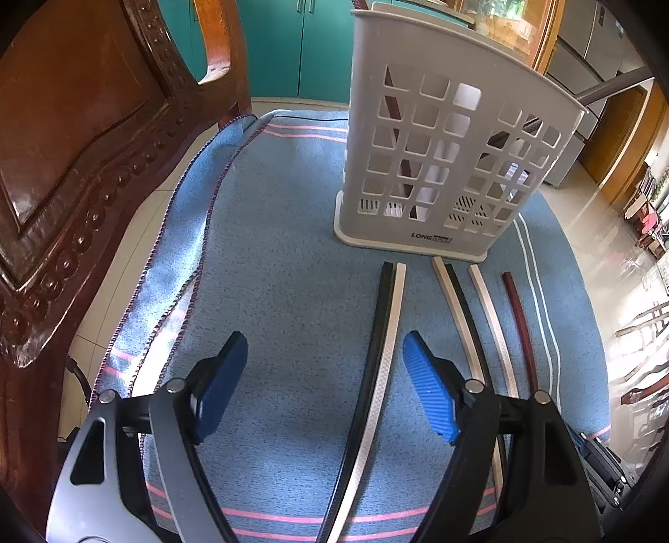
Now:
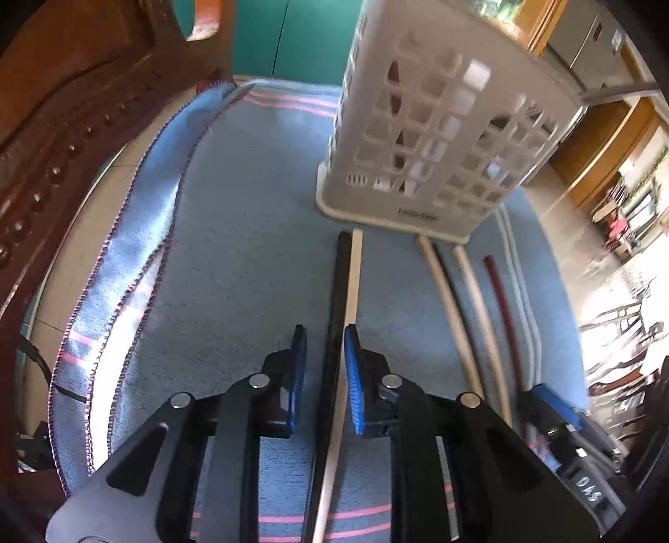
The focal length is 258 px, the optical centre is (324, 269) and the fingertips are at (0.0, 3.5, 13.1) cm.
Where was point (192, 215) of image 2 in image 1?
[220, 248]
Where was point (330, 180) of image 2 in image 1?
[343, 210]
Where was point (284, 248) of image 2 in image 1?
[304, 276]
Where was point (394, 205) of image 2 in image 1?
[407, 230]
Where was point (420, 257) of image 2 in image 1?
[434, 278]
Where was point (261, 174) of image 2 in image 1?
[282, 206]
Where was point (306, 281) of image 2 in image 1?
[324, 306]
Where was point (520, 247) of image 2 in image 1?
[539, 260]
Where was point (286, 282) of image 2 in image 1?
[306, 309]
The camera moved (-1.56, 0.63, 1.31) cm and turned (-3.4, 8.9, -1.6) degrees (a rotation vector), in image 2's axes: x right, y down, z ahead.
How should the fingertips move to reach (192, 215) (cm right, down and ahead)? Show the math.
In image 1: (220, 248)
Lens distortion: too large to triangulate
Depth ≈ 13.9 cm
Right of the camera ≈ -7.9 cm
Down from the camera ≈ -3.3 cm
From the fingertips = (right, down, depth) - fingertips = (-7.9, -3.3, 13.9) - (0.0, 3.5, 13.1) = (-7.9, -6.8, 0.8) cm
If I closed now, would that point be between the fingertips? no
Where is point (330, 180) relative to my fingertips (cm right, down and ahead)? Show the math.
In image 1: (343, 210)
Lens distortion: small
With the camera's turn undone = (343, 210) rotated by (3.4, -8.9, 1.6) degrees = (305, 194)
Disparity in x = 305 - 330 = -25 px
Pixels from centre = 305 - 324 = -19 px
Depth = (focal length · move right - pixels from centre · move ahead) / disparity = (258 · (-1.56) - (-19) · 1.31) / (-25) = (-402.48 - (-24.89)) / (-25) = -377.59 / (-25) = 15.1 cm
Right of the camera ≈ 0.4 cm
Down from the camera ≈ -5.5 cm
From the fingertips = (right, down, depth) - fingertips = (0.4, -5.5, 15.1) - (0.0, 3.5, 13.1) = (0.4, -9.0, 2.0) cm
If I closed now, would that point be between the fingertips? no
